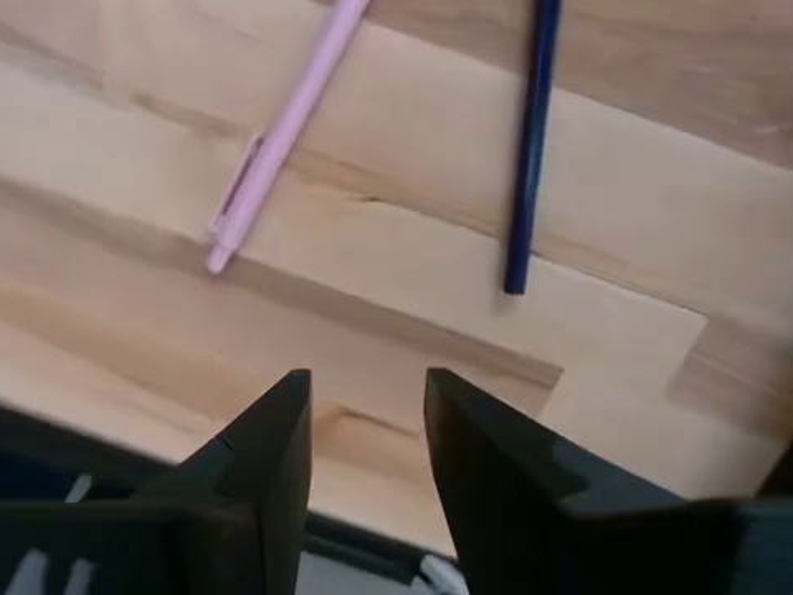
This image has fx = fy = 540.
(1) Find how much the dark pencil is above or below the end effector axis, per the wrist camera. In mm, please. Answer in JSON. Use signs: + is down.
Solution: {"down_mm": -42}
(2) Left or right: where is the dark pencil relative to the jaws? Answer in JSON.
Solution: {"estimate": "right"}
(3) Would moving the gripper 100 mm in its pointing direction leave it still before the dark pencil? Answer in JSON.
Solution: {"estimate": false}
